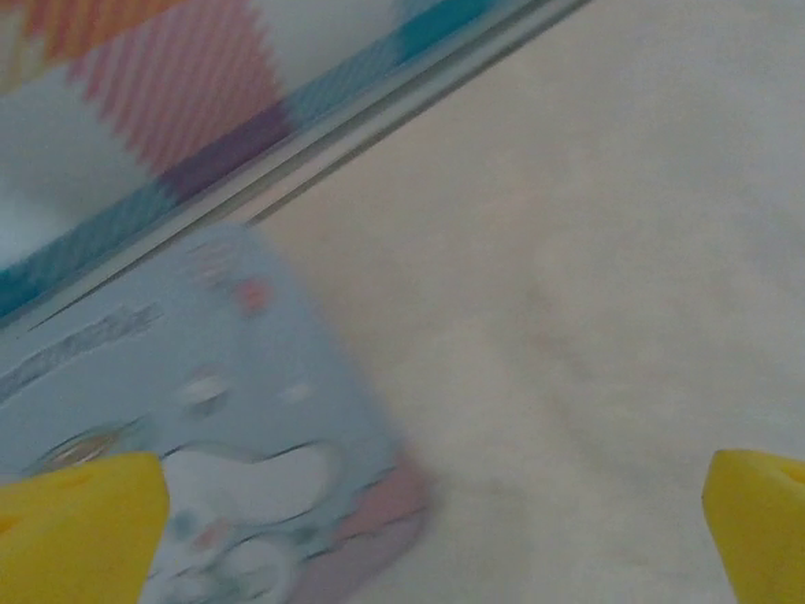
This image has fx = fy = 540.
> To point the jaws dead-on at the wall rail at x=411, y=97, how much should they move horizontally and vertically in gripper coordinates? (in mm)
12 mm left; 27 mm up
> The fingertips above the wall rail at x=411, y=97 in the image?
No
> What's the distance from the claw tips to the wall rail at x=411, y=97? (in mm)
About 274 mm
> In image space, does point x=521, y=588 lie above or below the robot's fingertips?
Below
